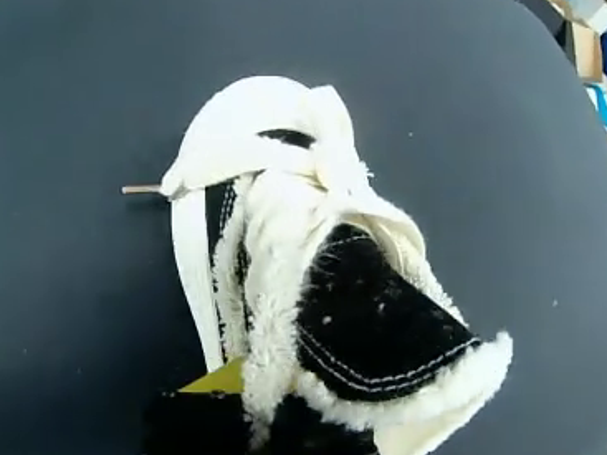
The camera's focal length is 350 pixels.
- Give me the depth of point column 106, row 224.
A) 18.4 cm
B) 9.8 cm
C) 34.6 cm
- A
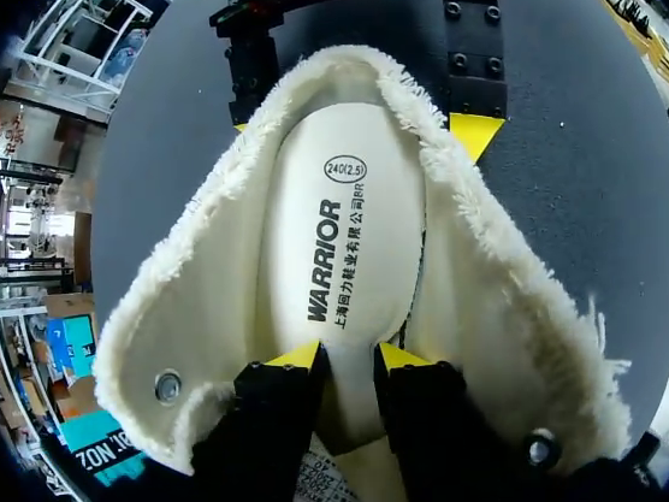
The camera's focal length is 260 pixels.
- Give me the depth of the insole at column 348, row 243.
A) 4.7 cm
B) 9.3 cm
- B
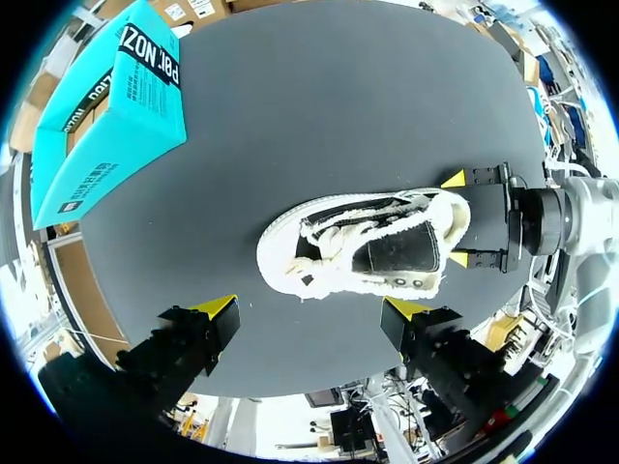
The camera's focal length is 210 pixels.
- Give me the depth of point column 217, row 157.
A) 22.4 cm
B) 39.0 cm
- A
